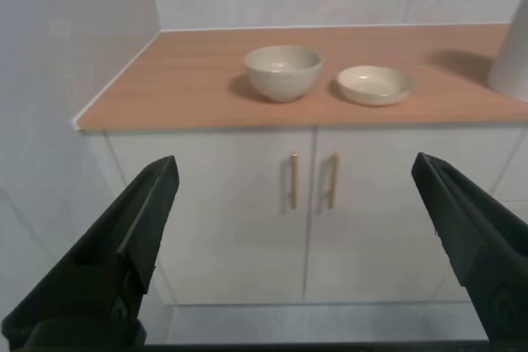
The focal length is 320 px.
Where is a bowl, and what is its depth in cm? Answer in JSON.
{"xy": [285, 79], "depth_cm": 51.3}
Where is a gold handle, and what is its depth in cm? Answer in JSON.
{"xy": [334, 156], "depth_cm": 59.6}
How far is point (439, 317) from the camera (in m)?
1.024
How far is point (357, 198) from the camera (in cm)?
67.2
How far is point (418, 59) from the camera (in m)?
0.766
